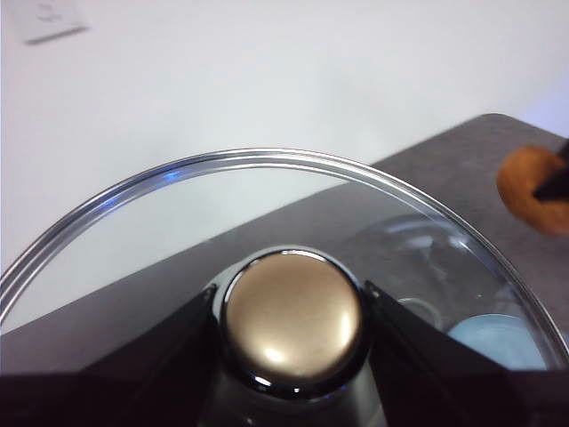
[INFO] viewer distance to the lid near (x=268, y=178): 0.920 metres
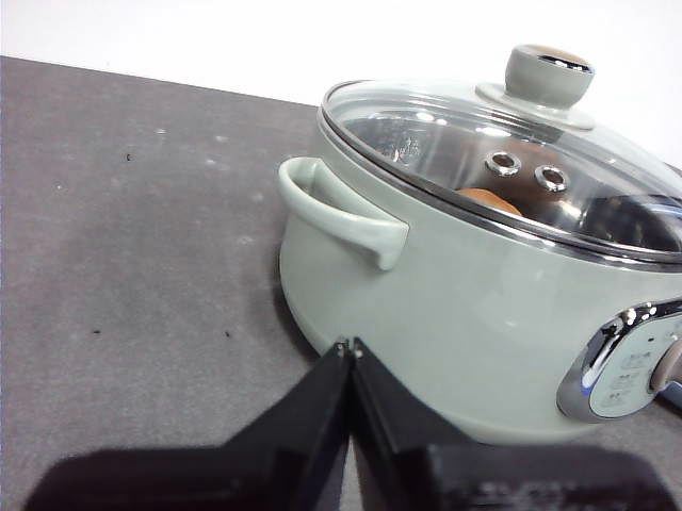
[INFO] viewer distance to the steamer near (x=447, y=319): 0.229 metres
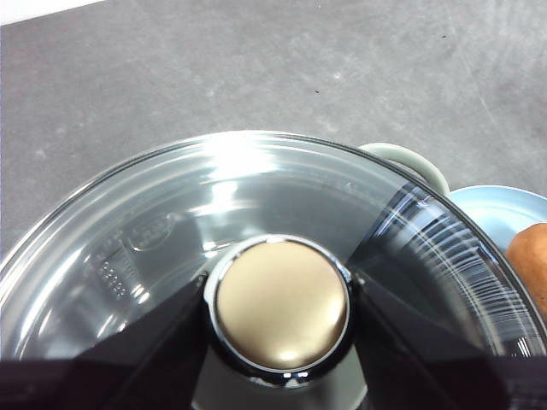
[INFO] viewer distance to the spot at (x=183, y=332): 0.104 metres
